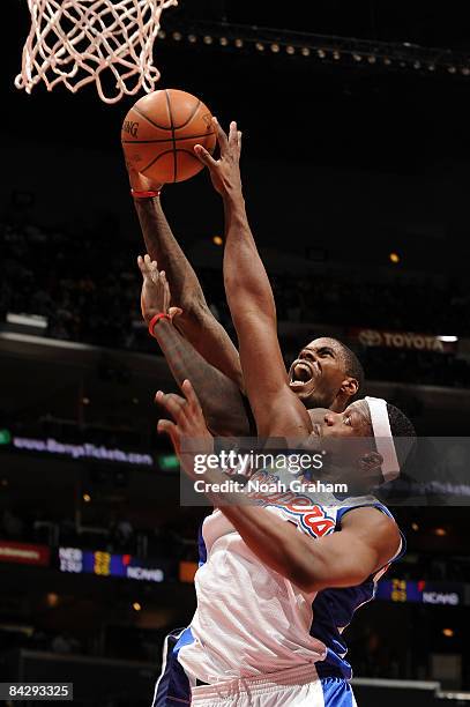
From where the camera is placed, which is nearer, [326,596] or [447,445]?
[326,596]

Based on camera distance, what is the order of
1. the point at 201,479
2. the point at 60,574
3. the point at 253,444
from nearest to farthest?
the point at 201,479
the point at 253,444
the point at 60,574

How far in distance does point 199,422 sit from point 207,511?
16931mm

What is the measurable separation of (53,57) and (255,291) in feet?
6.75

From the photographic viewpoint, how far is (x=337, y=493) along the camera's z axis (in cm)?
364

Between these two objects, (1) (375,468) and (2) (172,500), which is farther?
(2) (172,500)

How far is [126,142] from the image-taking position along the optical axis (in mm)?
4035

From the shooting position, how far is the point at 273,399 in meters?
3.50

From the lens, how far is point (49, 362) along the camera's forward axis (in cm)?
1894

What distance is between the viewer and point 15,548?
667 inches

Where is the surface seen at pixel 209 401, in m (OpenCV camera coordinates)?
(-0.08, 0.15, 3.74)

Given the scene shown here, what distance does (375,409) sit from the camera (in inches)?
144

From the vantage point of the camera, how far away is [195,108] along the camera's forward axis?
4145mm

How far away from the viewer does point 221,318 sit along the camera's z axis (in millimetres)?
18641

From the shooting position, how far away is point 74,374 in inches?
767

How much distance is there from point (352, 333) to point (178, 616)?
19.1ft

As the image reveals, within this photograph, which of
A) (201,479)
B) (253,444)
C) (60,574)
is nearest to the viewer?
(201,479)

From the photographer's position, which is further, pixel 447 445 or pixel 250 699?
pixel 447 445

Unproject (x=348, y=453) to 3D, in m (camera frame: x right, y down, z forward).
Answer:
(0.34, 0.30, 3.70)

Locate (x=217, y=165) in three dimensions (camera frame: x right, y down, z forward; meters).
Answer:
(-0.05, -0.58, 3.76)

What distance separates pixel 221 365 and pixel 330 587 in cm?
94

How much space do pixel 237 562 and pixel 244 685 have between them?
338 millimetres

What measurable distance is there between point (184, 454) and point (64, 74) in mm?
2765
